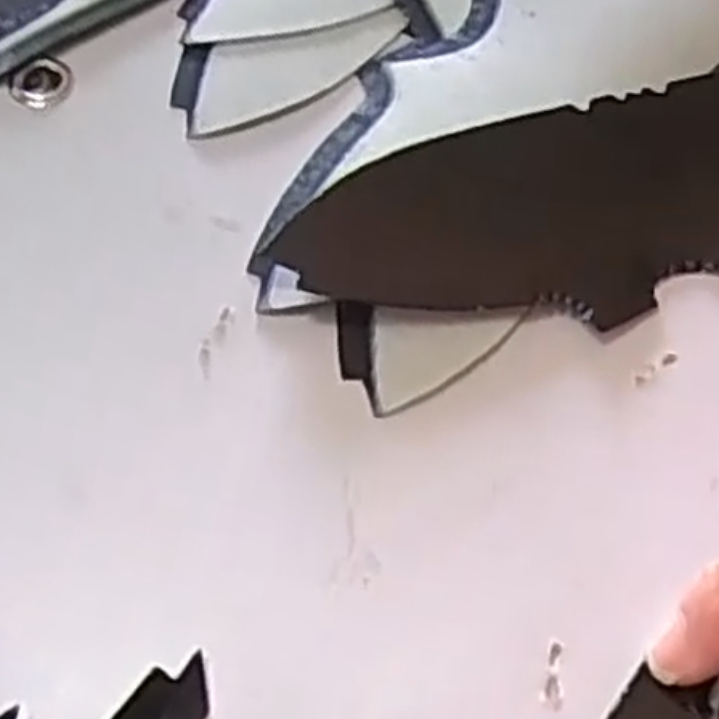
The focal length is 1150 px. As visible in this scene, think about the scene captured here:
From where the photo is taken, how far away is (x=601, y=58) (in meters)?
0.29

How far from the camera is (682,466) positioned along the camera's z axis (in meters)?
0.24

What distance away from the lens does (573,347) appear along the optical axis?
0.841 feet

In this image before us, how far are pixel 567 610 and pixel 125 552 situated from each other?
0.09 metres

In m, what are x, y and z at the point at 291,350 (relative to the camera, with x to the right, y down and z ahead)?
(-0.015, -0.002, 0.257)

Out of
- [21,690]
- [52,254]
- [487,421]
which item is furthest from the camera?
[52,254]

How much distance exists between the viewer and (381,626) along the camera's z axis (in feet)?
0.74

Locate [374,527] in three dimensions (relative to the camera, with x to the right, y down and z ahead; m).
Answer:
(0.003, 0.034, 0.236)

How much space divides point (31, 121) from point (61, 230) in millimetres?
34

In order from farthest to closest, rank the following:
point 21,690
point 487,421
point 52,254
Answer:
point 52,254
point 487,421
point 21,690

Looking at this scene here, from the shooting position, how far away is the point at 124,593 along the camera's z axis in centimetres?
22.8

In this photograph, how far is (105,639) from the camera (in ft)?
0.73

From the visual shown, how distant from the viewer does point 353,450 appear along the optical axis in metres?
0.24

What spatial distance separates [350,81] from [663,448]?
12.6 centimetres

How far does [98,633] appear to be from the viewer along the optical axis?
0.734 ft

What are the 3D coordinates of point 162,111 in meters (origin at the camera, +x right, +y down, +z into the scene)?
(-0.050, -0.063, 0.294)

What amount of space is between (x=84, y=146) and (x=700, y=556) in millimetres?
177

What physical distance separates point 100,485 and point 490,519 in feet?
0.27

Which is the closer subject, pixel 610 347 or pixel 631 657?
pixel 631 657

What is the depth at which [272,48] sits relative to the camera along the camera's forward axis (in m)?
0.30

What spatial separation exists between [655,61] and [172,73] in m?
0.13

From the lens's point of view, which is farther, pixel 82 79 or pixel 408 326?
pixel 82 79

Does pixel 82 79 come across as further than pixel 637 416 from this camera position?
Yes
